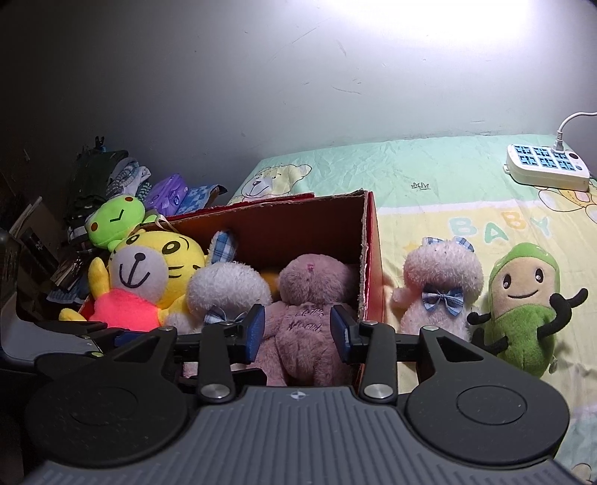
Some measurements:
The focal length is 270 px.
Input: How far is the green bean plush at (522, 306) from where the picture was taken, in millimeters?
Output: The green bean plush at (522, 306) sits about 166 millimeters away.
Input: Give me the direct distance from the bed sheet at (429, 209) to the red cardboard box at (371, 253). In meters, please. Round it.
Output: They're about 0.25 meters apart.
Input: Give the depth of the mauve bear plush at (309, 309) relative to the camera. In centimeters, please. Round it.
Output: 21 centimeters or so.
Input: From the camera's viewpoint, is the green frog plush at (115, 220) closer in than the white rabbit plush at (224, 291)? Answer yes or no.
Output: no
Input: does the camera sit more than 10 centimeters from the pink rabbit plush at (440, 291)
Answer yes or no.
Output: yes
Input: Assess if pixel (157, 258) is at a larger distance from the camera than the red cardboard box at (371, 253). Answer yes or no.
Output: yes
